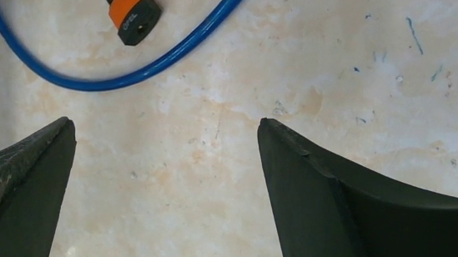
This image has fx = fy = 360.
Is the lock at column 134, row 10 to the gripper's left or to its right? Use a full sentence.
To bring the tool in line with the lock at column 134, row 10, nudge it left.
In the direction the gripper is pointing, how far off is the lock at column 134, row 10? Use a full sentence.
The axial distance from the jaws to the lock at column 134, row 10 is 17.0 centimetres.
